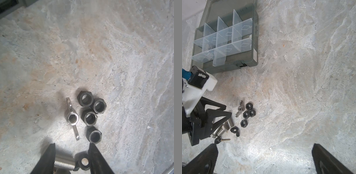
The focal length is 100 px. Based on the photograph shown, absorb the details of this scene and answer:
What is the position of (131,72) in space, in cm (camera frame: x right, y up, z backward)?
(7.3, 2.2, -17.9)

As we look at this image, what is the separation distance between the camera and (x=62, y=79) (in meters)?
0.138

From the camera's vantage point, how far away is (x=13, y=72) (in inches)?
4.54

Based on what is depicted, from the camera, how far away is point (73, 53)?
0.143m

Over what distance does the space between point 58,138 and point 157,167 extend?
0.213m

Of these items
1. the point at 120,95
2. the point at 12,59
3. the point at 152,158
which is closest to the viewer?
the point at 12,59

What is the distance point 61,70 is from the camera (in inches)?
5.42

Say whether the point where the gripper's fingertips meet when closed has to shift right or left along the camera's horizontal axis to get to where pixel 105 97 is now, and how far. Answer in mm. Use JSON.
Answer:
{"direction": "right", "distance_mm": 44}

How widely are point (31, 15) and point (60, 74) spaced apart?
79mm

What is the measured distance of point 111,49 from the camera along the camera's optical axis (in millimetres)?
165

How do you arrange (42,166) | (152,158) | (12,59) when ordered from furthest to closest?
(152,158) → (12,59) → (42,166)

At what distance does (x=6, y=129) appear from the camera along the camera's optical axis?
11.4 centimetres

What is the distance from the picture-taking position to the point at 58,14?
13.4 centimetres

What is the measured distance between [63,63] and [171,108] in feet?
0.733

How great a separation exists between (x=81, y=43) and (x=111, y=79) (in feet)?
0.232

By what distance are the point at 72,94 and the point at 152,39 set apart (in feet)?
0.542

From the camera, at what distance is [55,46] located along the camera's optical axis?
0.438 ft

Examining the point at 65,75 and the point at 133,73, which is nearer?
the point at 65,75

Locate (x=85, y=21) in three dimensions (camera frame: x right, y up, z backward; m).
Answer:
(-0.004, 0.089, -0.148)

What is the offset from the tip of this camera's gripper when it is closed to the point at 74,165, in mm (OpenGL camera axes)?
(-4, -56, -52)

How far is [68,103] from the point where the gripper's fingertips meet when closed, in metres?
0.063

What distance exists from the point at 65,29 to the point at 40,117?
12.1 centimetres

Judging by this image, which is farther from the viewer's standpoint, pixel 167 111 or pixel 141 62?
pixel 167 111

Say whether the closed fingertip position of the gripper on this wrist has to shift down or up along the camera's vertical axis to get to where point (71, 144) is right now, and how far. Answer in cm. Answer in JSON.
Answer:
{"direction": "down", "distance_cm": 2.8}

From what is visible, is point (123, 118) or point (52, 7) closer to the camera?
point (52, 7)

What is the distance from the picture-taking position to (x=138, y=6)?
17.8cm

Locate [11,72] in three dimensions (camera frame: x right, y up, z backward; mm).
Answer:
(-100, 18, -115)
